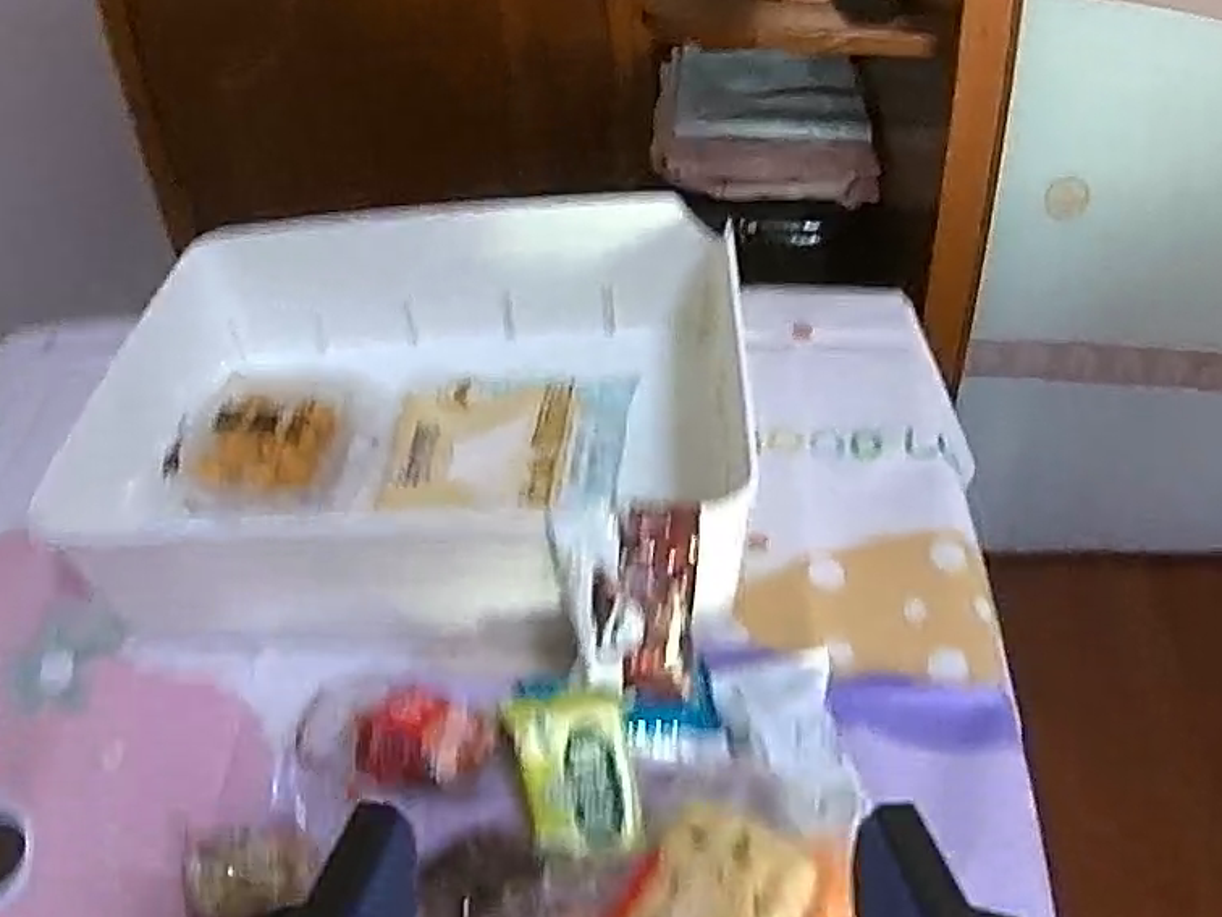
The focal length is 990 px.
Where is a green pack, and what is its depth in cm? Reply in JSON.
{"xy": [577, 785], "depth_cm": 35.0}
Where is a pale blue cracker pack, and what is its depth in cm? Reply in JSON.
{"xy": [493, 445], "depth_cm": 47.3}
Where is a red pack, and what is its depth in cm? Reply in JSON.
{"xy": [412, 736], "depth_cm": 36.0}
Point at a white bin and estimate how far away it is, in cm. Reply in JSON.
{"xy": [324, 571], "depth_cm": 38.1}
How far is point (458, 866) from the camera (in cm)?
33.3
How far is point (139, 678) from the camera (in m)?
0.423
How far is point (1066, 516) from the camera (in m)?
1.238
